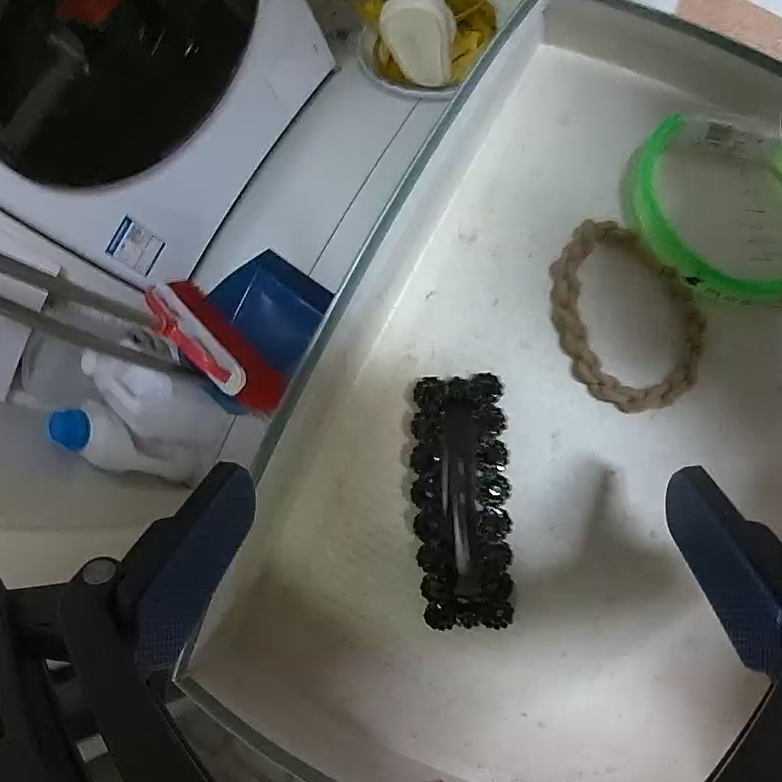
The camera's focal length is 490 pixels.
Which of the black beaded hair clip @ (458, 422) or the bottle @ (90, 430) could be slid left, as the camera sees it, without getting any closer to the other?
the bottle

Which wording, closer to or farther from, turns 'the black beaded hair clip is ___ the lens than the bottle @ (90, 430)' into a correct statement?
closer to

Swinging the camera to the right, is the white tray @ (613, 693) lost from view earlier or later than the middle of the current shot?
later

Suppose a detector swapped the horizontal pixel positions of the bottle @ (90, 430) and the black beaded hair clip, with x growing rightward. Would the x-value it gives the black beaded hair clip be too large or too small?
too small

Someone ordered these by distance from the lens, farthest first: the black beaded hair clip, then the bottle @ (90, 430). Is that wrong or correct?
wrong

